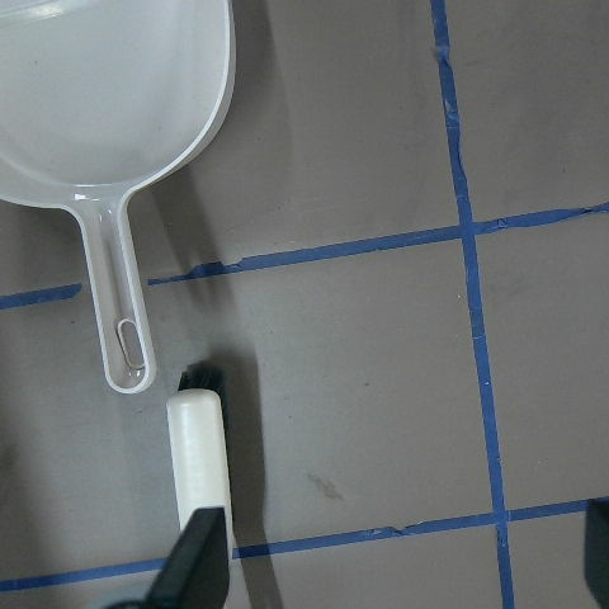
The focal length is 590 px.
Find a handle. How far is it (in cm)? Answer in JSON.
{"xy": [128, 355], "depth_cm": 38.7}
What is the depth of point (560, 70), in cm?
43.1
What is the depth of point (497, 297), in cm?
46.0
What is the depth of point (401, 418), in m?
0.48
